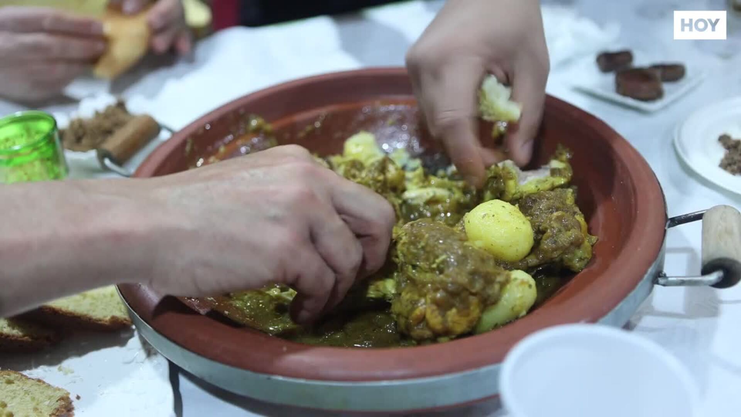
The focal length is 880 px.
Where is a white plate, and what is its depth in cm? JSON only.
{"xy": [641, 59], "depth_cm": 84.7}
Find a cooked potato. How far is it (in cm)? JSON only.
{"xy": [499, 230], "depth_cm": 55.0}
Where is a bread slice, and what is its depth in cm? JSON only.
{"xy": [86, 311], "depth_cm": 58.1}
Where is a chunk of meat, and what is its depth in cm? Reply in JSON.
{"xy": [442, 281], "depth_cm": 51.2}
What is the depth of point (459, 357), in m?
0.468
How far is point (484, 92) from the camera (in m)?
0.613
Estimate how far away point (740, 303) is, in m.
0.569
